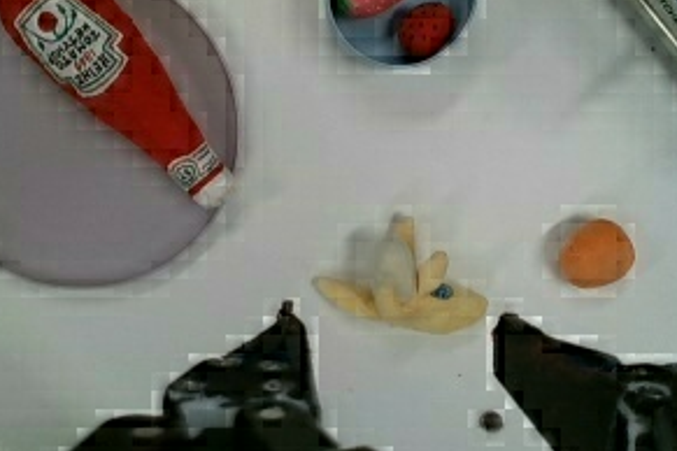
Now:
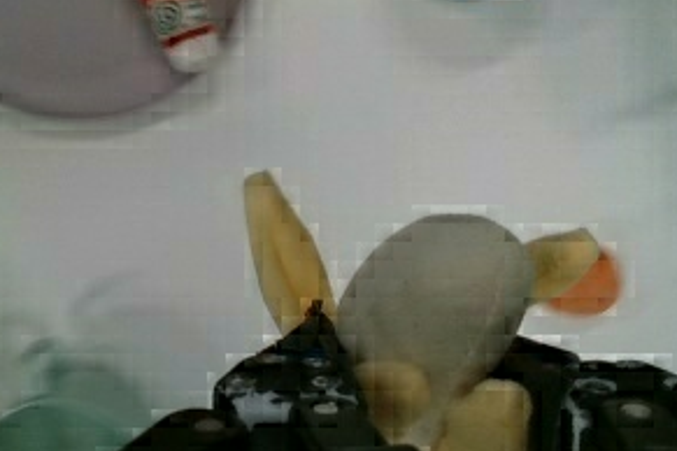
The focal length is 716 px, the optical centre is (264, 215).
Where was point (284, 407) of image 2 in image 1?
on the gripper
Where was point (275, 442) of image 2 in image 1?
on the gripper
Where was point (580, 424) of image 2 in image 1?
on the gripper
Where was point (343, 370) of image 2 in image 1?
on the gripper
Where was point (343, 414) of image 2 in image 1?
on the gripper
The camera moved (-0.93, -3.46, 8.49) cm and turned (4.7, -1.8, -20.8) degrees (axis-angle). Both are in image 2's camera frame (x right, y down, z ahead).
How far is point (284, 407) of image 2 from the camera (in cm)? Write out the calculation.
Same point in image 1: it moves with the camera, so can't triangulate
Depth ~ 11.4 cm
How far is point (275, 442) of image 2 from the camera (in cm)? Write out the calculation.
Same point in image 1: it moves with the camera, so can't triangulate
Depth ~ 10.9 cm
